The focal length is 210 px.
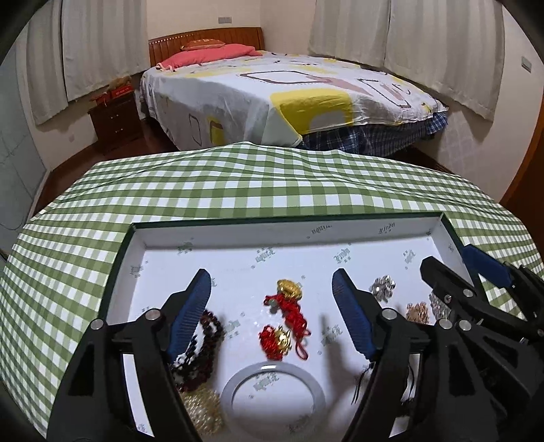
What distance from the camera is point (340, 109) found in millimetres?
399

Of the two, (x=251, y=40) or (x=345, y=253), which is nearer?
(x=345, y=253)

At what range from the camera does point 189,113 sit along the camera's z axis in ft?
2.035

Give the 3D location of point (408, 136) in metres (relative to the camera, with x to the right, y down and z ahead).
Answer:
(0.617, -0.376, 0.753)

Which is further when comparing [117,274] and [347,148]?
[347,148]

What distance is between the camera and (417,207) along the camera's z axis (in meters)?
0.224

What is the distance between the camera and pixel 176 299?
0.266ft

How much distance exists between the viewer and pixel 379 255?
185mm

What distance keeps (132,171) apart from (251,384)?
39.4 centimetres

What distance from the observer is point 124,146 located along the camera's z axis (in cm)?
147.7

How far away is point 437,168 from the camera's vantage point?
1.204 metres

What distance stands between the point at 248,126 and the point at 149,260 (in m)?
0.313

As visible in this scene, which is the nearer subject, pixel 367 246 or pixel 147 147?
pixel 367 246

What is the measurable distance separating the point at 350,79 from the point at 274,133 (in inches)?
21.69

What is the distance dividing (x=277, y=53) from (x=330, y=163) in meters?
2.276

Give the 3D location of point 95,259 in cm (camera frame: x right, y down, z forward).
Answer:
(-20.5, 4.6, 17.5)

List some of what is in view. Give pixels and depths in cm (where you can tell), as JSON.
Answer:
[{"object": "pale grey bangle", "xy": [272, 398]}, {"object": "green checked cloth", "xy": [238, 184], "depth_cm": 25.0}, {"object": "shallow white tray", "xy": [438, 235], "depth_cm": 18.6}]

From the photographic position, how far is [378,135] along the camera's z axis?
22.35 inches
